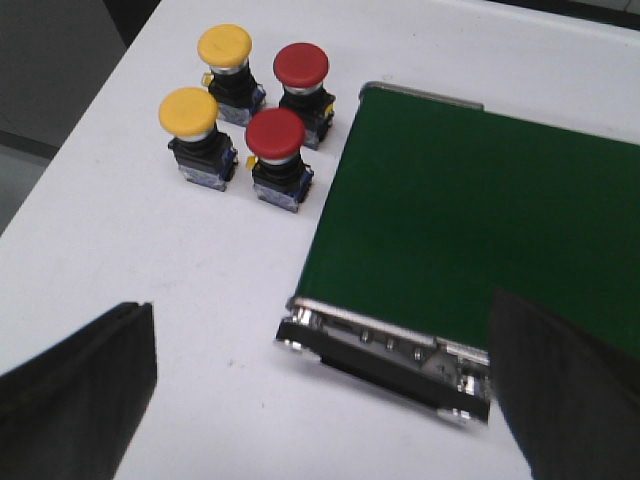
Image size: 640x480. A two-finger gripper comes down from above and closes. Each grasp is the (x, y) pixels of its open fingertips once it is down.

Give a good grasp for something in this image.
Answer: [[158, 152], [239, 122]]

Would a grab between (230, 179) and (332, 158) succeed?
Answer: Yes

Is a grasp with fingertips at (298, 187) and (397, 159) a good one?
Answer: No

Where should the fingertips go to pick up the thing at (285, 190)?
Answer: [[235, 165], [322, 148]]

